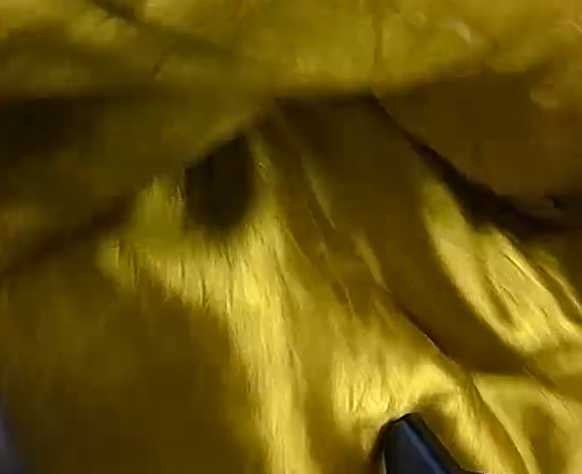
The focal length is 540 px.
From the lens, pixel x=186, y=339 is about 95 mm away.
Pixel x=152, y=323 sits 95 mm from the camera.
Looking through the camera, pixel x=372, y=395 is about 109 mm away.
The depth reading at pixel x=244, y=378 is 97 mm.
